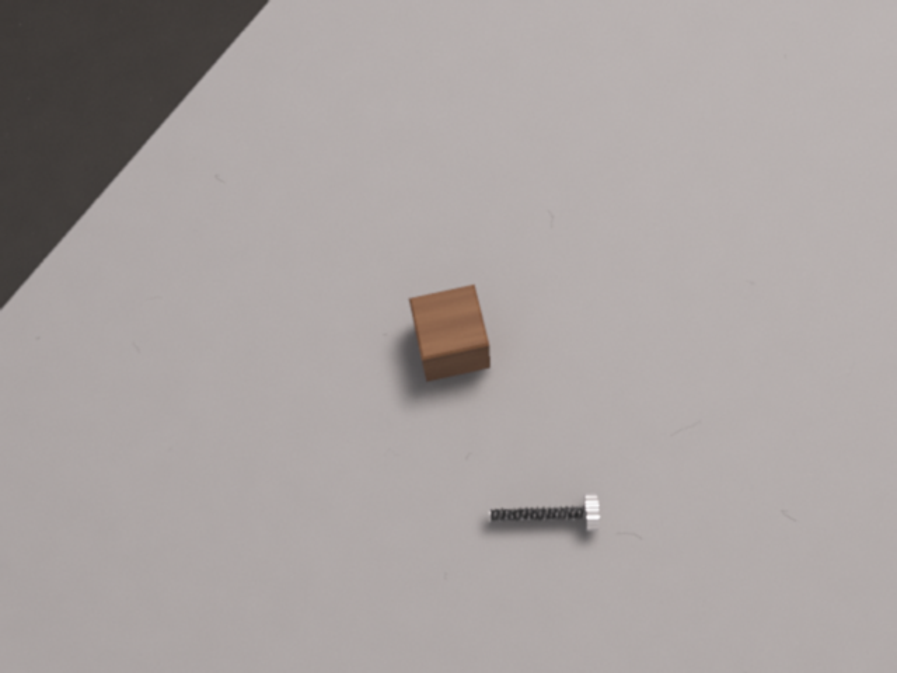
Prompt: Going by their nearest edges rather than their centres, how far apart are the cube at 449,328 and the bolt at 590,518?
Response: Around 0.059 metres.

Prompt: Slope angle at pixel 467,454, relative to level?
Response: Around 0 degrees.

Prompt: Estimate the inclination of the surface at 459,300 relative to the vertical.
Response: Around 90 degrees.

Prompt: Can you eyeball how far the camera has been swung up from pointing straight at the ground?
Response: Around 22 degrees.

